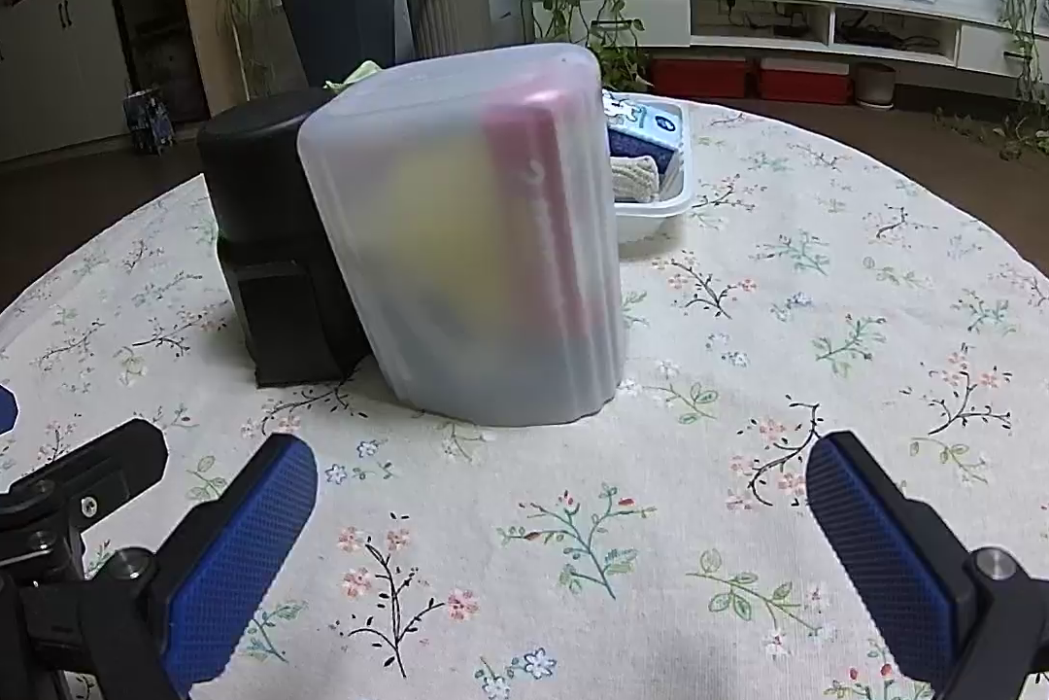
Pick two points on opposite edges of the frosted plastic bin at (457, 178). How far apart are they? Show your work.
Physical span ≈ 9.9 cm
Edge pixels: (337, 259), (616, 224)
Span in the image = sqrt((616 - 337)^2 + (259 - 224)^2) = 281 px
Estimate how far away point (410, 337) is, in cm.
21.3
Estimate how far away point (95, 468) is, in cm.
10.8
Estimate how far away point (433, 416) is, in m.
0.232
